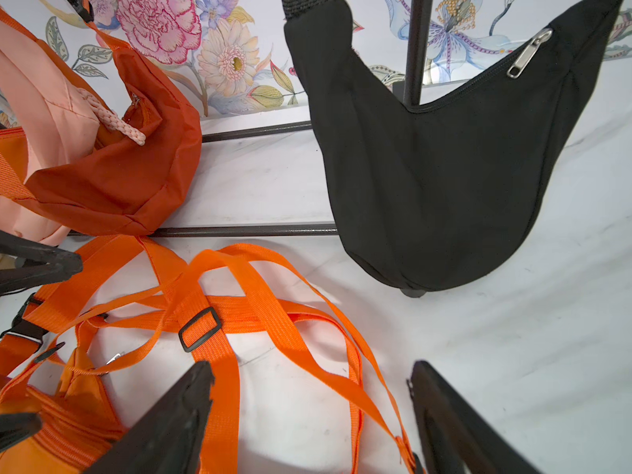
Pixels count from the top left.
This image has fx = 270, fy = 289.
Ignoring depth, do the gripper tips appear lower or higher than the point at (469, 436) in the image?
higher
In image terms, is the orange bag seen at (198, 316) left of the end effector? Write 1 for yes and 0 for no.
1
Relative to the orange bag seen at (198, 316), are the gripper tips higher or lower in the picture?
lower
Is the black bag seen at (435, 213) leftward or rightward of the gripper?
right
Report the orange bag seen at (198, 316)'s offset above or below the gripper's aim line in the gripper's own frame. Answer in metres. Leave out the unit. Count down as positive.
0.131
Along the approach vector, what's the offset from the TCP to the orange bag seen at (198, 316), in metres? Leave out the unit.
0.163
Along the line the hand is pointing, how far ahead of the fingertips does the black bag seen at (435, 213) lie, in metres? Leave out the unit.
0.155
